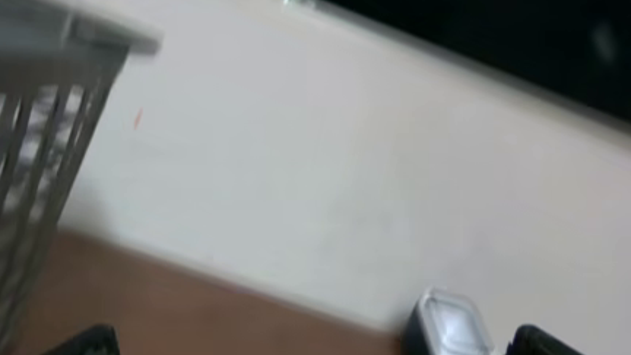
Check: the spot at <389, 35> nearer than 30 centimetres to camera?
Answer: no
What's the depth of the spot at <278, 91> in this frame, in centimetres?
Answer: about 59.7 centimetres
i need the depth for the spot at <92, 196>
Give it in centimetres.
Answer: about 61.9 centimetres
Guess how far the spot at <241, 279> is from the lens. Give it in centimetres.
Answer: about 65.1 centimetres
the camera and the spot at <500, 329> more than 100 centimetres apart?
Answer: no
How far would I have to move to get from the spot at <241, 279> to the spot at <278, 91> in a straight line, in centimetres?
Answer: about 26.0 centimetres
